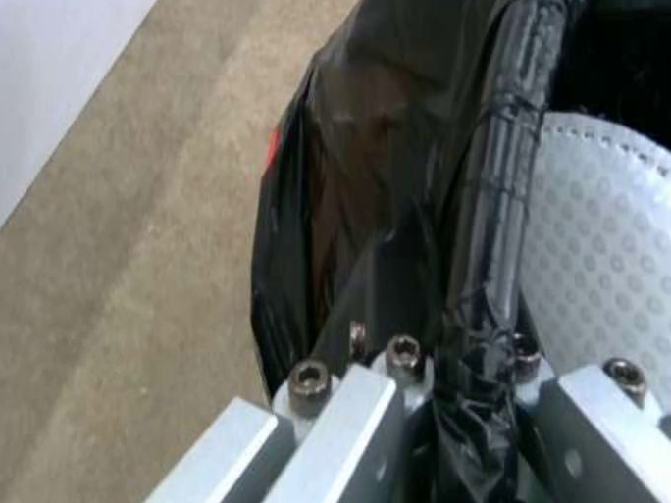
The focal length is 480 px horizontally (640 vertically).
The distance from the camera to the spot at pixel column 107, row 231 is 22 in.
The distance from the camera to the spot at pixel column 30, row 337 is 19 in.
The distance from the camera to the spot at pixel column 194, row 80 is 26 in.
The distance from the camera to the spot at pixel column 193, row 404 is 20 in.
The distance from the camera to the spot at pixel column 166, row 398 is 20 in.
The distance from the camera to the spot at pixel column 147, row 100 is 25 in.
